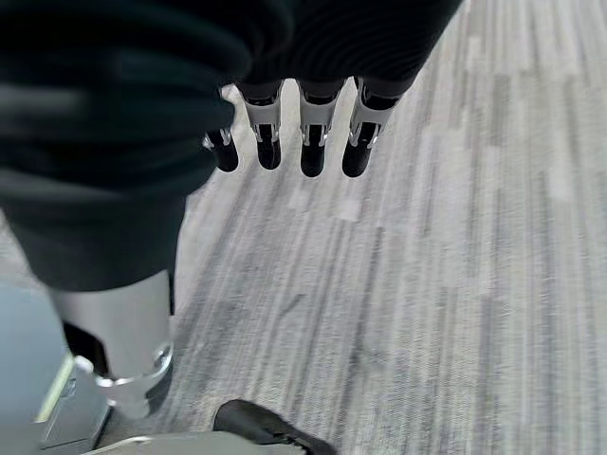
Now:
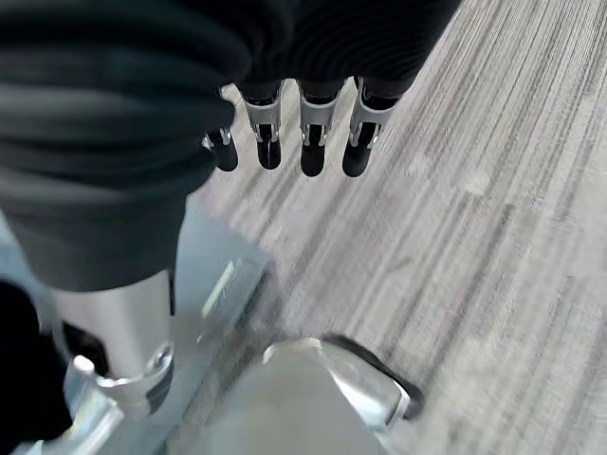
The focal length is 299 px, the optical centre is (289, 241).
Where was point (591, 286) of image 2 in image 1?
[465, 293]
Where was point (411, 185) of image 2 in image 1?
[292, 221]
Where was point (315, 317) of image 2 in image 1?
[209, 384]
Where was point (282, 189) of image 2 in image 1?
hidden
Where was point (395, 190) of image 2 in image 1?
[278, 227]
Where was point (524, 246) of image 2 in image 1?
[400, 265]
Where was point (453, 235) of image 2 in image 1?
[338, 264]
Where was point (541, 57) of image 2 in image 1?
hidden
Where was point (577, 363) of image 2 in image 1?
[471, 373]
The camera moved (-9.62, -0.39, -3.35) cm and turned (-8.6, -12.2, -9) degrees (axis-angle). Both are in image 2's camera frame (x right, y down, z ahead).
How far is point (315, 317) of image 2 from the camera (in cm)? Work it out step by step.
Same point in image 1: (209, 384)
Lens distortion: small
Without the rotation = (209, 384) rotated by (8.6, 12.2, 9) degrees = (261, 320)
Shift in x = 261 - 315 = -54 px
Pixels from centre = 261 - 289 = -28 px
Depth = (focal length × move right - pixels from centre × move ahead) / shift = (299 × (-9.62) - (-28) × (-3.35)) / (-54) = (-2876.38 - 93.8) / (-54) = -2970.18 / (-54) = 55.0 cm
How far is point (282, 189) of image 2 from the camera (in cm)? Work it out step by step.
Same point in image 1: hidden, so can't triangulate
Depth by eye ≈ 65.0 cm
